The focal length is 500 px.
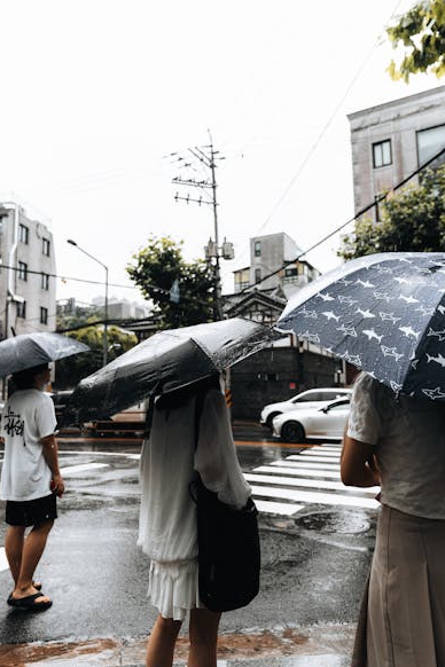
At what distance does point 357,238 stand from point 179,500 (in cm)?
1586

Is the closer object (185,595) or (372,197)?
(185,595)

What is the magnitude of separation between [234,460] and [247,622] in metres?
2.19

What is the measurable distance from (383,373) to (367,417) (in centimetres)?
33

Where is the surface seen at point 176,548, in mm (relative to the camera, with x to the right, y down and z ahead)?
(-187, 869, 1987)

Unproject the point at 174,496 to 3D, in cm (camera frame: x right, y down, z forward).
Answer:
(-19, 67, 203)

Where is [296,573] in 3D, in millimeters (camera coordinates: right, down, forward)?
(684, 2224, 4488)

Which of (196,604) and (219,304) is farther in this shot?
(219,304)

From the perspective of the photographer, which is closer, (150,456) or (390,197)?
(150,456)

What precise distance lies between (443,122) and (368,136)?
3.36 m

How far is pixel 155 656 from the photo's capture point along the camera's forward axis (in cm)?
203

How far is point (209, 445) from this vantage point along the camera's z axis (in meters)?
1.98

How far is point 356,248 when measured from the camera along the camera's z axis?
16627 mm

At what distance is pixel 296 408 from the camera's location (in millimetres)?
15199

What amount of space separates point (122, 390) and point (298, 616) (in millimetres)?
2792

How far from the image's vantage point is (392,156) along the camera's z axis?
76.0 ft

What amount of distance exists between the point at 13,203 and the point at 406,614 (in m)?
40.9

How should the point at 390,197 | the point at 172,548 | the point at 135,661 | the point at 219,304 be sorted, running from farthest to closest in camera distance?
the point at 219,304, the point at 390,197, the point at 135,661, the point at 172,548

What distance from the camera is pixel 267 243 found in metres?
51.6

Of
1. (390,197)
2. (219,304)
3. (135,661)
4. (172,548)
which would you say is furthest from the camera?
(219,304)

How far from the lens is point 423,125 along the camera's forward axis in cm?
2250

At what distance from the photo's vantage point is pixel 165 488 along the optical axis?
205 centimetres

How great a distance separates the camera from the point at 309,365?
24.3 meters
